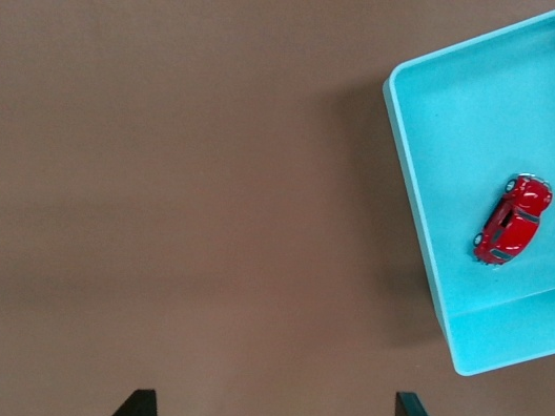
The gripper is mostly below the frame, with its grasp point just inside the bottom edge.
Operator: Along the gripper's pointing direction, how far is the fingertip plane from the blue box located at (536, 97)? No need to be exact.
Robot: Approx. 28 centimeters.
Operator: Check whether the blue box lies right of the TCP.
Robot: Yes.
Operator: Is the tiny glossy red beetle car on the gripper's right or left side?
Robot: Right.
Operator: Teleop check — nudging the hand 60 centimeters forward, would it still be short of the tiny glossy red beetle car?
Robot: No.
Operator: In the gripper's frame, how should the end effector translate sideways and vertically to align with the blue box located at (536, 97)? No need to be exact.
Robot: Right by 26 centimeters / up by 19 centimeters.
